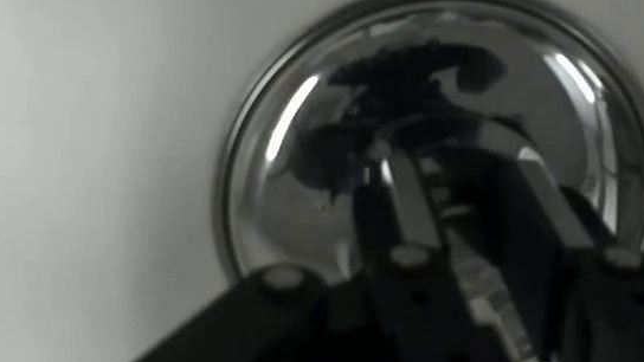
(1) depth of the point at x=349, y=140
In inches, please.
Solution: 6.7 inches
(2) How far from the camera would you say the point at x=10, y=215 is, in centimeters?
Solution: 17.6 centimeters
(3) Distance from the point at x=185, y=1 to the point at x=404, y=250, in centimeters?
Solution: 6.5 centimeters
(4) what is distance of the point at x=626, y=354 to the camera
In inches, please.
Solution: 4.1 inches
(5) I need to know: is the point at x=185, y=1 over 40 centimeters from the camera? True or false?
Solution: false
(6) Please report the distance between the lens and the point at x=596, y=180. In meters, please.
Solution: 0.177 meters
